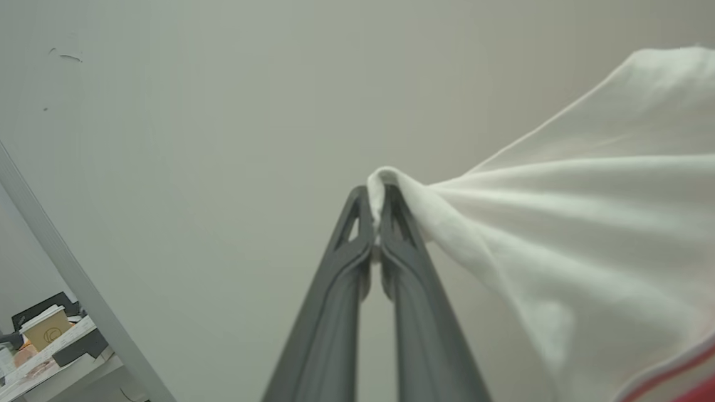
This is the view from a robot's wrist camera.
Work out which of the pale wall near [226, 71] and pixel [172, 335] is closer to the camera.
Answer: The pale wall near [226, 71].
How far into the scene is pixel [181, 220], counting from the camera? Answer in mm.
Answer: 388 millimeters.
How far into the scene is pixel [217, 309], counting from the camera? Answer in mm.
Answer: 396 millimeters.
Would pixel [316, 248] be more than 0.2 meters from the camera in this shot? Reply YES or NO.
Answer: YES.
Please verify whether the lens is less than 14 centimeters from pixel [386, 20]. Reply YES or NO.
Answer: NO.
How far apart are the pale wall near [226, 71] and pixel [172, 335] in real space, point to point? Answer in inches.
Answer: 12.5 inches.
